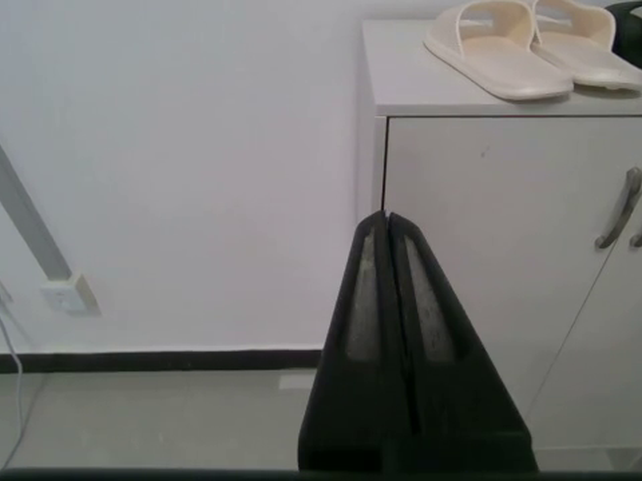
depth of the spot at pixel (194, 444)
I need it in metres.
0.740
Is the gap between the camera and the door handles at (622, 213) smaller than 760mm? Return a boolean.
True
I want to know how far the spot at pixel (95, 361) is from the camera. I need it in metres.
0.813
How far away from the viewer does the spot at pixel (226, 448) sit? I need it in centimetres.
73.4
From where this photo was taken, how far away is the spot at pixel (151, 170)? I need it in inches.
22.8
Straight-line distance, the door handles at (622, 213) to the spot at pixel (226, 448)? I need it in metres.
0.683
